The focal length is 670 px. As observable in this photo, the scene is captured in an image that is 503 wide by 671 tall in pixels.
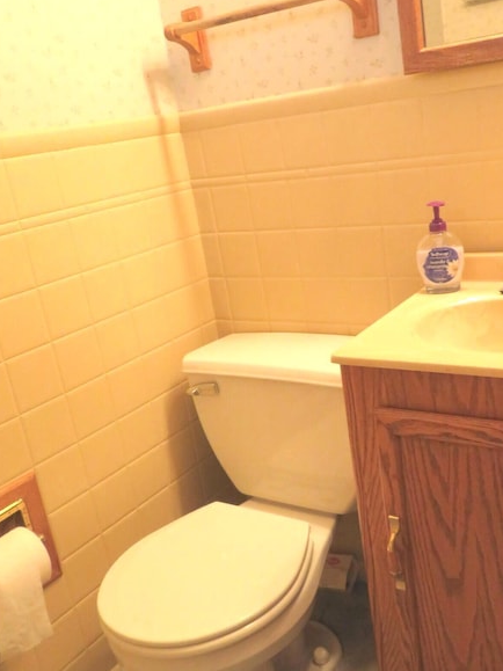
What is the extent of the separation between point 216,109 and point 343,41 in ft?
1.14

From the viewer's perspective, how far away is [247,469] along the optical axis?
5.16ft

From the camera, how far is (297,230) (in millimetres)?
1573

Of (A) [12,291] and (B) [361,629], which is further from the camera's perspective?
(B) [361,629]

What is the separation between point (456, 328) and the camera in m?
1.25

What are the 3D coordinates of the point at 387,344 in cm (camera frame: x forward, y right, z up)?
(107, 22, -2)

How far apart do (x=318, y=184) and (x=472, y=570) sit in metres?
0.87

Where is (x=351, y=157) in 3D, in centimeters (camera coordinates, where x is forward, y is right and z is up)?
(144, 22, 38)

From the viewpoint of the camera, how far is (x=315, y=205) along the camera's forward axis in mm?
1525

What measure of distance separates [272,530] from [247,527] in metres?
0.06

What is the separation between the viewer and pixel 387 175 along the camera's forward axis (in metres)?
1.41

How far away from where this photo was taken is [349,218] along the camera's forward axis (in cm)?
149

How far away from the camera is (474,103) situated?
1277 millimetres

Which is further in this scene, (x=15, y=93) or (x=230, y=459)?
(x=230, y=459)

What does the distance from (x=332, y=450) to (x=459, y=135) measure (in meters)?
0.69

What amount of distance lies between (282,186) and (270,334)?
0.36 m

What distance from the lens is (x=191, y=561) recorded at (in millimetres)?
1295

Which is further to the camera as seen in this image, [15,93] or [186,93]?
[186,93]

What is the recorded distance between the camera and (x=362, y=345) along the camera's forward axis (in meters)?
1.08

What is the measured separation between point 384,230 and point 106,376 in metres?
0.70

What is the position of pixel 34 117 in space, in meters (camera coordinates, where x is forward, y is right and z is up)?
(1.37, -0.43, 0.43)
